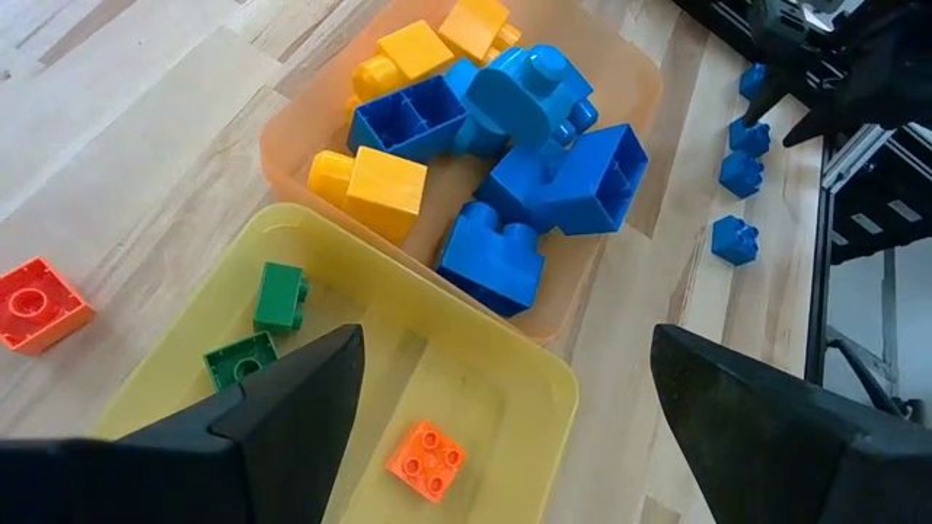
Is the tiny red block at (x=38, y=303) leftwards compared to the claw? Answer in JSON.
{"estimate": true}
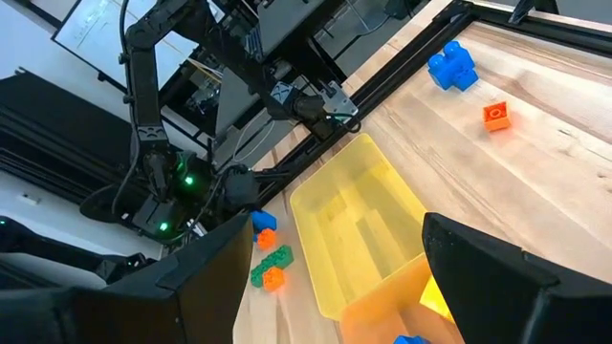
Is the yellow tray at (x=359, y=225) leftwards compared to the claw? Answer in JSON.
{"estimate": false}
